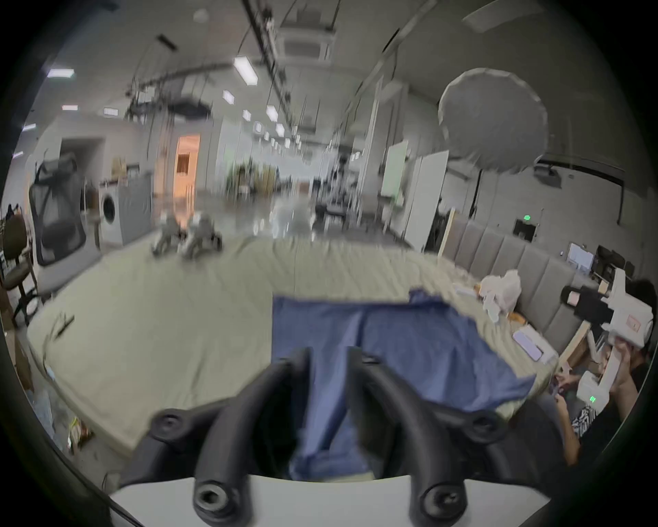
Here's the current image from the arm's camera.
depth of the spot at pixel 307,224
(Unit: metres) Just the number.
3.811

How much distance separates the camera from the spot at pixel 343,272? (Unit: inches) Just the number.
30.8

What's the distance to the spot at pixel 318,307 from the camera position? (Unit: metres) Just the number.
0.525

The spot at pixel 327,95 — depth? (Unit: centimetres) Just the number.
550.3

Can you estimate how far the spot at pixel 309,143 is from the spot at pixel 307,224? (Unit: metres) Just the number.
4.639

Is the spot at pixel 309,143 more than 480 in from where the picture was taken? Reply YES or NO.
NO

